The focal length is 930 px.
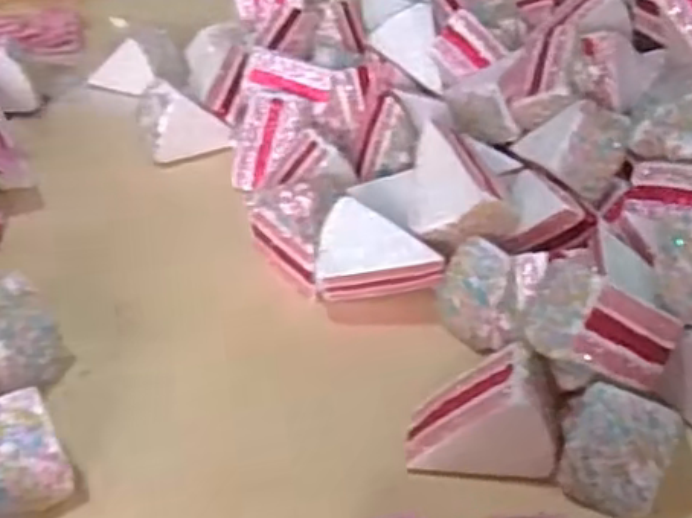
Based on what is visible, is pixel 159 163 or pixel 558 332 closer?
pixel 558 332

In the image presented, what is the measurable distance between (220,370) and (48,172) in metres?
0.328

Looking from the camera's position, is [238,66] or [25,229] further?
[238,66]

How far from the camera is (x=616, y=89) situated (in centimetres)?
75.4

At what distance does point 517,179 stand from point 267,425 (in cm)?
25.9

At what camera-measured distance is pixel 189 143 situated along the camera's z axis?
0.848m

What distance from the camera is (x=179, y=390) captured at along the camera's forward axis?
0.608 m

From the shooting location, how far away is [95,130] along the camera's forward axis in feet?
2.999

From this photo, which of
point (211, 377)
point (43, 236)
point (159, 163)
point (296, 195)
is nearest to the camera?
point (211, 377)

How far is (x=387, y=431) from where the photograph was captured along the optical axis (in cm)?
56.9

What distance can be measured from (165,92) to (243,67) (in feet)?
0.261

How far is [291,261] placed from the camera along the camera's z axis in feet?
2.256

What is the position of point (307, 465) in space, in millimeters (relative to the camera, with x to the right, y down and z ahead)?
(-21, 119, 553)

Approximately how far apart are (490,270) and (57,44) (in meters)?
0.666

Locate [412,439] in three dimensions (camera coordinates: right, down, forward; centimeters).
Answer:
(4.0, 10.7, 55.7)

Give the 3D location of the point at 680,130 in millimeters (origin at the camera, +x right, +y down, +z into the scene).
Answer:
(245, -94, 659)

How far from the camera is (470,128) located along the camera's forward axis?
752mm

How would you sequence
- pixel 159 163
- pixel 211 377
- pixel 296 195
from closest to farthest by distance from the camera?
pixel 211 377
pixel 296 195
pixel 159 163

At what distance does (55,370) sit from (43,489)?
0.109 metres

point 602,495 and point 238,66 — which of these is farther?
point 238,66

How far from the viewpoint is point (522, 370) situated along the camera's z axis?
52.6 cm

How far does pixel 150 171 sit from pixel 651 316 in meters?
0.479

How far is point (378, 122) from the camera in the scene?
0.768m
